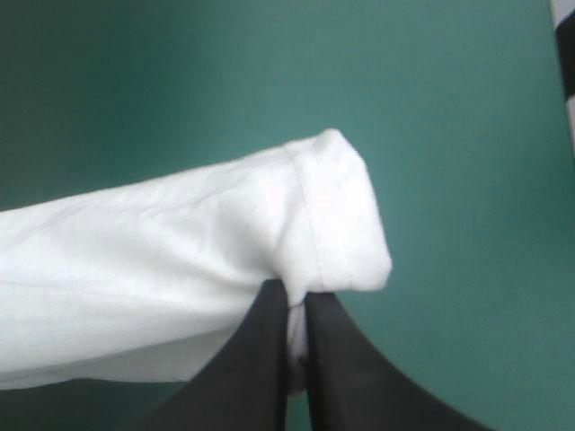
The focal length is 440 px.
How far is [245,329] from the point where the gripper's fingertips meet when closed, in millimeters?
33

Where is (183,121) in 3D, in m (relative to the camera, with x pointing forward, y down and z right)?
(0.457, -0.075, -0.106)

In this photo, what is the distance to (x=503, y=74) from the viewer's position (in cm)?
48.3

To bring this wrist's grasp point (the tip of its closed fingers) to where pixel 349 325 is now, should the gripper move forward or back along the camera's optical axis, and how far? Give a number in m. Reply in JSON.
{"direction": "back", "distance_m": 0.030}

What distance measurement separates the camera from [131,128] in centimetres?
45.3

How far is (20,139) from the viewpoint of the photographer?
44.5 centimetres

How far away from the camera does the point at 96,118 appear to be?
1.491 ft

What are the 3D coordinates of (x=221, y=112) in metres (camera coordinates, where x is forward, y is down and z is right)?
(0.461, -0.085, -0.068)

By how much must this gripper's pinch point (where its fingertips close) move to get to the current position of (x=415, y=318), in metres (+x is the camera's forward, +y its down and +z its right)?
(0.290, 0.082, 0.118)

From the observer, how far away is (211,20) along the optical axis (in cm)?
48.8

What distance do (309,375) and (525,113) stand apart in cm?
46.3

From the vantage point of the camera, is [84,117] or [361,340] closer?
[361,340]

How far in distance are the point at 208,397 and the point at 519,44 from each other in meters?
0.540

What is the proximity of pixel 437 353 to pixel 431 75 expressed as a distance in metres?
0.282

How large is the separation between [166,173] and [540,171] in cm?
37.7

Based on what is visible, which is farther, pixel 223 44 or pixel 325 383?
pixel 223 44

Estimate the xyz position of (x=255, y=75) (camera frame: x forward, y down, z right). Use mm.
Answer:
(472, -126, -33)

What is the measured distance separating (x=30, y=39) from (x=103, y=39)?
76 millimetres

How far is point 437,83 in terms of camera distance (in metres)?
0.477

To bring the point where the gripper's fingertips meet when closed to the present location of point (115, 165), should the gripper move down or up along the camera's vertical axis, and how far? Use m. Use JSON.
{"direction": "up", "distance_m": 0.061}

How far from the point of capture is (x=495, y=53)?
0.489 m

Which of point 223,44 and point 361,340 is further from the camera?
point 223,44

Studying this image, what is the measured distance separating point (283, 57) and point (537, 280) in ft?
1.104

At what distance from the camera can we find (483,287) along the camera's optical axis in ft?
1.379

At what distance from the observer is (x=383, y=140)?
458 millimetres
